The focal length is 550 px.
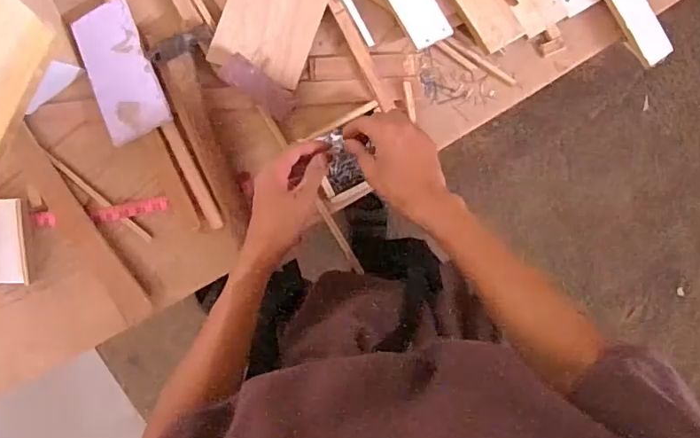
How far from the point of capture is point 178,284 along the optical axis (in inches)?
28.10

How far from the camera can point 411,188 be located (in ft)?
1.792

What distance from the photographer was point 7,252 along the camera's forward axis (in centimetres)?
69.4

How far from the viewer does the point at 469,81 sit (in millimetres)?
695

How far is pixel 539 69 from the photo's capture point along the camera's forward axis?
69.6 centimetres

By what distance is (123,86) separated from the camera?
0.662m

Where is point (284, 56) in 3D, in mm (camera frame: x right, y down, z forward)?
(-82, -205, 664)

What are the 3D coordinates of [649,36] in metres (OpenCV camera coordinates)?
(0.423, -0.240, 0.642)

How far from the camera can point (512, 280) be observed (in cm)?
50.9

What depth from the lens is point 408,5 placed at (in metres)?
0.649

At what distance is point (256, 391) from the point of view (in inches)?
15.65
